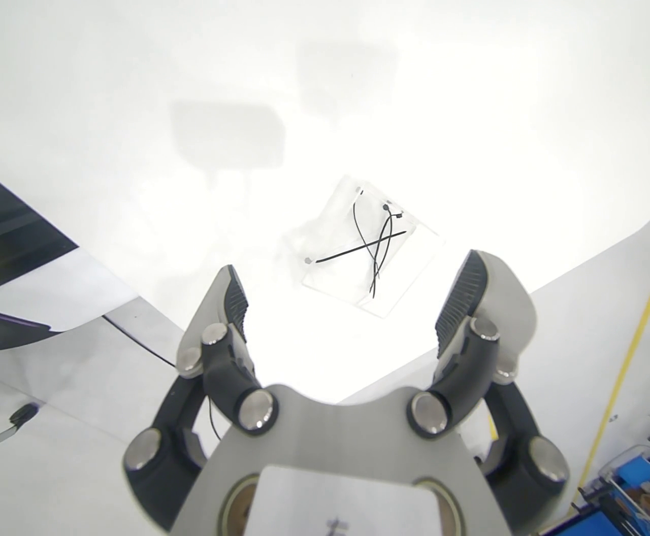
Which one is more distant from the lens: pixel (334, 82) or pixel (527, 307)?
pixel (334, 82)
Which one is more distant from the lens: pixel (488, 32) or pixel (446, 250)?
pixel (446, 250)
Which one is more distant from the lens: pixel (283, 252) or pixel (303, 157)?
pixel (283, 252)
